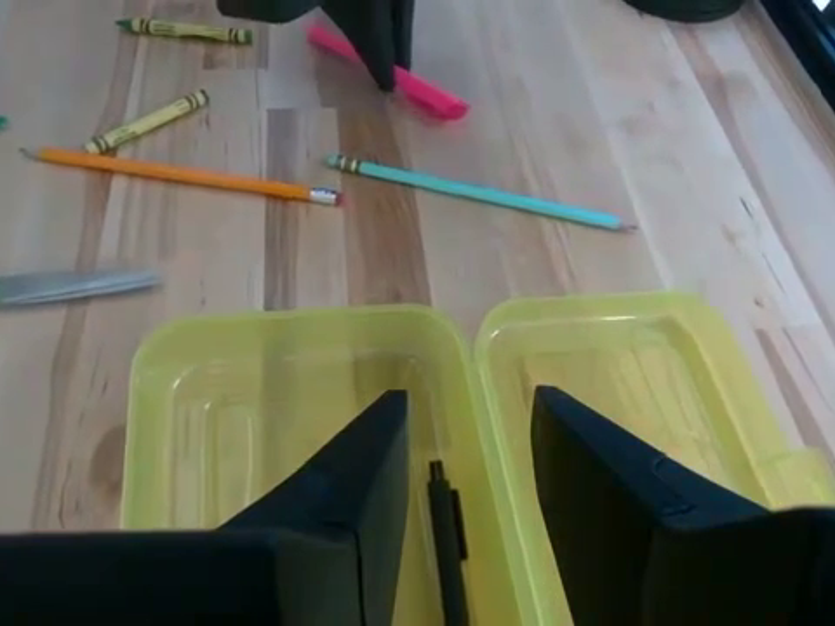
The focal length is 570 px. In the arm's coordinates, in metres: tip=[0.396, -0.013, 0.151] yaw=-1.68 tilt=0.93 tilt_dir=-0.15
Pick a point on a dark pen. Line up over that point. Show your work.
Dark pen: at (446, 520)
Spot straight below the gripper: (419, 550)
Offset right in the picture ≈ 0.011 m
Offset up in the picture ≈ 0.011 m
Picture right, in the arm's axes = (cos(yaw), sin(yaw)) = (cos(-1.68), sin(-1.68)) = (-0.109, -0.994)
Picture up, in the arm's axes = (-sin(yaw), cos(yaw)) = (0.994, -0.109)
Move = offset right × picture right + offset up × picture up = 0.011 × (-0.109, -0.994) + 0.011 × (0.994, -0.109) = (0.010, -0.012) m
Target = tip + move = (0.396, -0.013) + (0.010, -0.012) = (0.406, -0.025) m
Distance to move = √(0.010² + (-0.012)²) = 0.016 m
Lined up before the move (within 0.02 m)? 0.016 < 0.02, so yes
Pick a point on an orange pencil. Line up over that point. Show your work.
Orange pencil: at (187, 174)
Spot straight below the gripper: (419, 550)
Offset right in the picture ≈ -0.134 m
Offset up in the picture ≈ 0.198 m
Picture right, in the arm's axes = (cos(yaw), sin(yaw)) = (cos(-1.68), sin(-1.68)) = (-0.109, -0.994)
Picture up, in the arm's axes = (-sin(yaw), cos(yaw)) = (0.994, -0.109)
Move = offset right × picture right + offset up × picture up = -0.134 × (-0.109, -0.994) + 0.198 × (0.994, -0.109) = (0.211, 0.112) m
Target = tip + move = (0.396, -0.013) + (0.211, 0.112) = (0.607, 0.099) m
Distance to move = √(0.211² + 0.112²) = 0.239 m
Lined up before the move (within 0.02 m)? 0.239 ≥ 0.02, so no
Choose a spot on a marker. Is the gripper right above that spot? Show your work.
Marker: at (413, 86)
Spot straight below the gripper: (419, 550)
Offset right in the picture ≈ -0.005 m
Offset up in the picture ≈ 0.281 m
Picture right, in the arm's axes = (cos(yaw), sin(yaw)) = (cos(-1.68), sin(-1.68)) = (-0.109, -0.994)
Picture up, in the arm's axes = (-sin(yaw), cos(yaw)) = (0.994, -0.109)
Move = offset right × picture right + offset up × picture up = -0.005 × (-0.109, -0.994) + 0.281 × (0.994, -0.109) = (0.280, -0.026) m
Target = tip + move = (0.396, -0.013) + (0.280, -0.026) = (0.676, -0.039) m
Distance to move = √(0.280² + (-0.026)²) = 0.281 m
Lined up (within 0.02 m)? 0.281 ≥ 0.02, so no
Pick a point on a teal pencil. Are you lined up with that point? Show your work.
Teal pencil: at (482, 193)
Spot straight below the gripper: (419, 550)
Offset right in the picture ≈ 0.038 m
Offset up in the picture ≈ 0.197 m
Picture right, in the arm's axes = (cos(yaw), sin(yaw)) = (cos(-1.68), sin(-1.68)) = (-0.109, -0.994)
Picture up, in the arm's axes = (-sin(yaw), cos(yaw)) = (0.994, -0.109)
Move = offset right × picture right + offset up × picture up = 0.038 × (-0.109, -0.994) + 0.197 × (0.994, -0.109) = (0.192, -0.059) m
Target = tip + move = (0.396, -0.013) + (0.192, -0.059) = (0.588, -0.072) m
Distance to move = √(0.192² + (-0.059)²) = 0.201 m
Lined up (within 0.02 m)? 0.201 ≥ 0.02, so no
